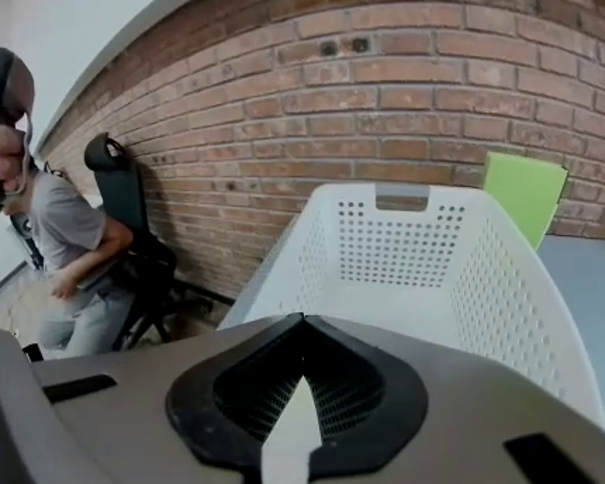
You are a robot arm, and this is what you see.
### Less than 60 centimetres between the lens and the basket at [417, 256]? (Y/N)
Y

